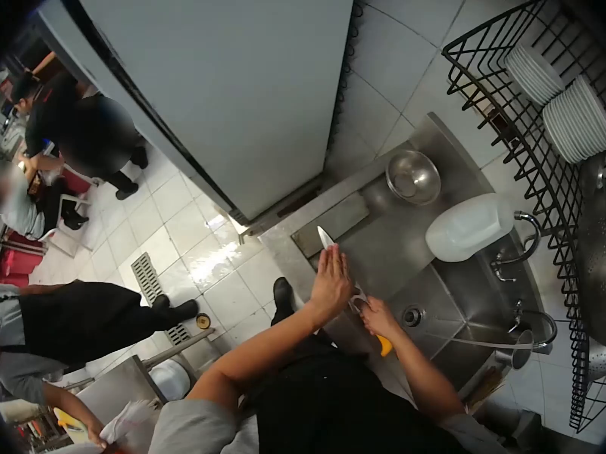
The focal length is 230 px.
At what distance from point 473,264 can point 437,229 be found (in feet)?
0.924

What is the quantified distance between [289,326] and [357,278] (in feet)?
0.892

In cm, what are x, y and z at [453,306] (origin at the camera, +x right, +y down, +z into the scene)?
(64.7, 33.3, 80.3)

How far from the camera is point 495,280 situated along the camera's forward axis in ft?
1.863

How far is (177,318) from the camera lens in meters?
1.256

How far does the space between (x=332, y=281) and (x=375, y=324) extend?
0.486ft

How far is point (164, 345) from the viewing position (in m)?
1.212

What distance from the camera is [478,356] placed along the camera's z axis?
0.743m

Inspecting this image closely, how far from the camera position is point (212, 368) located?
307 millimetres

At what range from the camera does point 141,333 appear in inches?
42.29

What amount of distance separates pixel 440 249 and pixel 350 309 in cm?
29.4

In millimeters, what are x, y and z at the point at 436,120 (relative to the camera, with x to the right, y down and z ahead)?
(377, -311, 532)

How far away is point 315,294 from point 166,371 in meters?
0.716

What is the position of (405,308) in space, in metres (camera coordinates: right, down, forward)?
(0.431, 0.339, 0.865)

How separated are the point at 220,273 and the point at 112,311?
73.2 cm

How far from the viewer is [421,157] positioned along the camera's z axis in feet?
1.913

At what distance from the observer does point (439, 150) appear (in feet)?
1.900

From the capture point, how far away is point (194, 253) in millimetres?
1428
